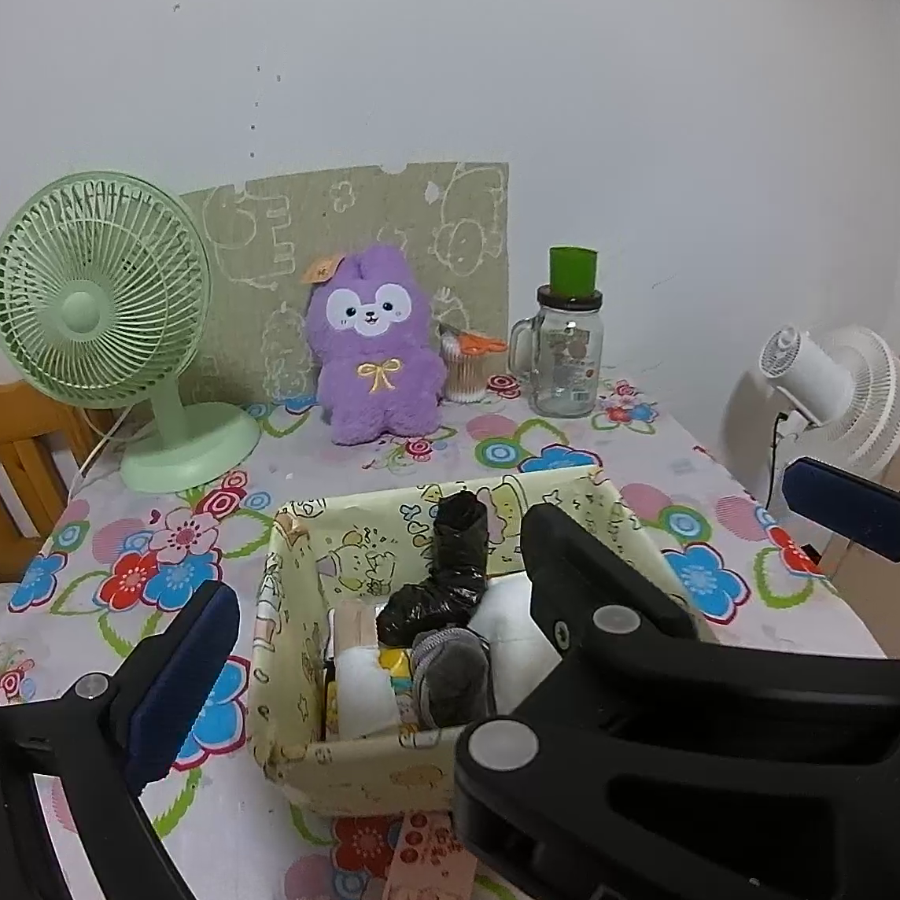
Q: If I'm looking through this camera, how far away is the green desk fan at (x=99, y=283) (mm)? No need to be exact. Just the number.
A: 296
Q: the purple plush at (x=383, y=375), width
Report lengths in mm. No need to be exact. Just the number.
A: 119
Q: Between the purple plush at (x=383, y=375) and the yellow cartoon-print fabric bin at (x=357, y=546), which is further from where the shot was taken?
A: purple plush
Q: Range to the white fan at (x=820, y=375) (mm)? No need to be exact. Just the number.
A: 524
Q: Can you measure the green lid at (x=571, y=265) to the white fan at (x=820, y=375) (mm)? No need to be exact. Just the number.
A: 443
